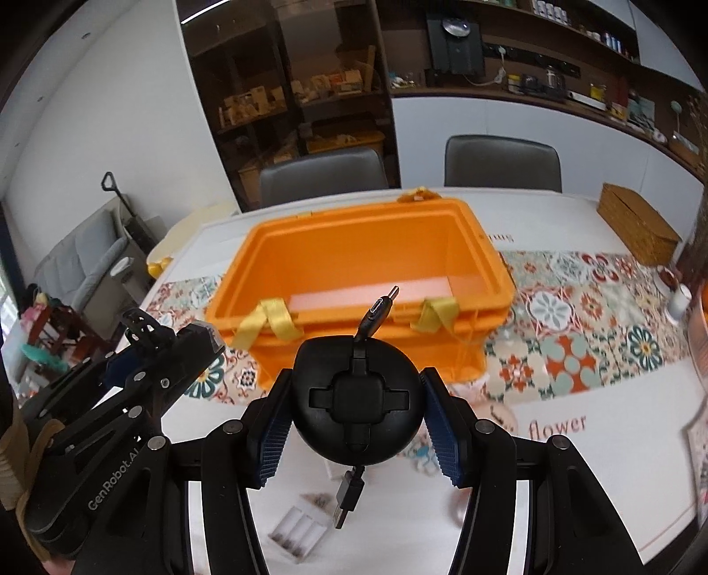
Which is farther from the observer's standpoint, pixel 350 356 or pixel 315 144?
pixel 315 144

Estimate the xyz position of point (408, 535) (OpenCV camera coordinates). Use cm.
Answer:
(5.0, 23.3, 19.9)

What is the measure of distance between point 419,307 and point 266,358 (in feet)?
0.590

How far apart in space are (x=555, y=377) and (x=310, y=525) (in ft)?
1.121

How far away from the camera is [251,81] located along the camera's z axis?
0.931 m

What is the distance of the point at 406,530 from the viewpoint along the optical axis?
7.99 inches

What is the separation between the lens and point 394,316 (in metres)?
0.213

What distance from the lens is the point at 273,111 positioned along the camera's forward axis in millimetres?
973

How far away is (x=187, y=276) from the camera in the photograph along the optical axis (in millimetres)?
583

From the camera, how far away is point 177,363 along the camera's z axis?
118 mm

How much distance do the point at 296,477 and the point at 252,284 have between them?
23.8cm

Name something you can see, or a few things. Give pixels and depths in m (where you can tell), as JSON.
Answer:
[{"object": "white battery case", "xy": [297, 530], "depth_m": 0.209}, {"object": "round black cable reel", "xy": [358, 402]}]

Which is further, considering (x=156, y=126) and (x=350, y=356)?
(x=156, y=126)

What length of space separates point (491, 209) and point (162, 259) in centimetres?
156.3

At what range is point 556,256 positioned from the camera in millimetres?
427

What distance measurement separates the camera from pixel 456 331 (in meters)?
0.223

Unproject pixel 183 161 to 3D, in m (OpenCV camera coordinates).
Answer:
(-1.148, -0.943, 1.341)
